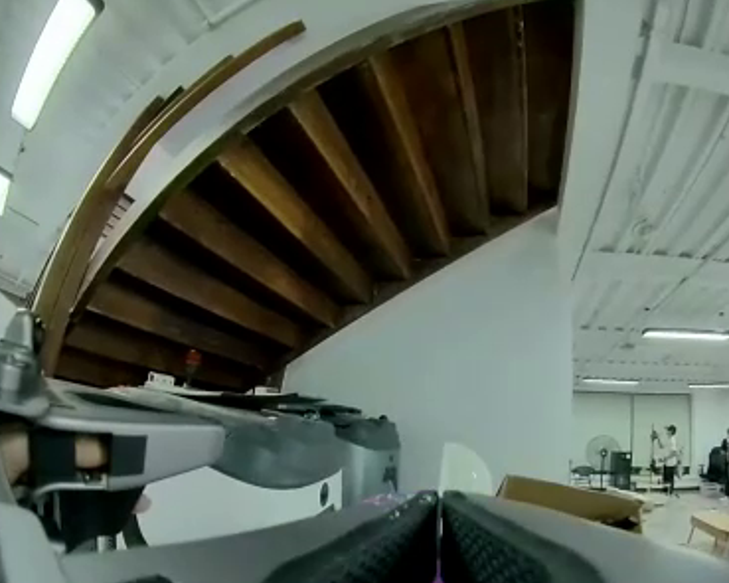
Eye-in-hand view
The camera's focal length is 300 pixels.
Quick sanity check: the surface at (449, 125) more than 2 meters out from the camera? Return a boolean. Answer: false
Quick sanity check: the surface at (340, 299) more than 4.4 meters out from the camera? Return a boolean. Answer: false
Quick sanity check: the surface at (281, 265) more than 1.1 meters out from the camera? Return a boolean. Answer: true
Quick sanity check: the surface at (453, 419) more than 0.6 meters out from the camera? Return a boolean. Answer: true
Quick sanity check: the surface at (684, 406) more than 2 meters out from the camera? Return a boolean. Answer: true
